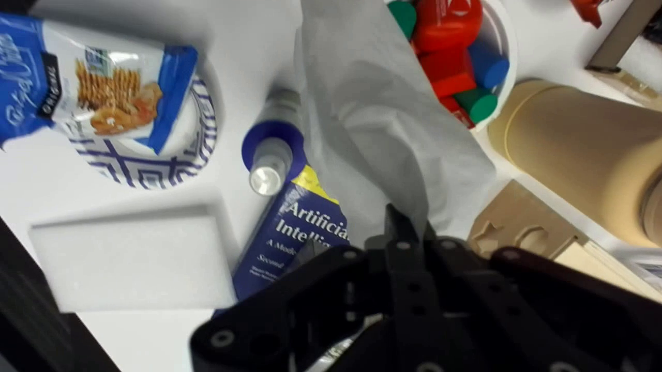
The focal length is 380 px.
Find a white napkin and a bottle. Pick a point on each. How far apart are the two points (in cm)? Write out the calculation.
White napkin: at (394, 153), depth ≈ 16.2 cm
Bottle: at (580, 138), depth ≈ 28.7 cm
Difference in the image plane ≈ 16.2 cm
Depth difference = 28.7 − 16.2 = 12.5 cm
Straight-line distance = √(difference in the image plane² + depth difference²) = √(16.2² + 12.5²) = 20.5 cm
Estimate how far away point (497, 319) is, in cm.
8.6
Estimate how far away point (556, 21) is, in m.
0.382
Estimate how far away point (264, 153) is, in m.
0.254
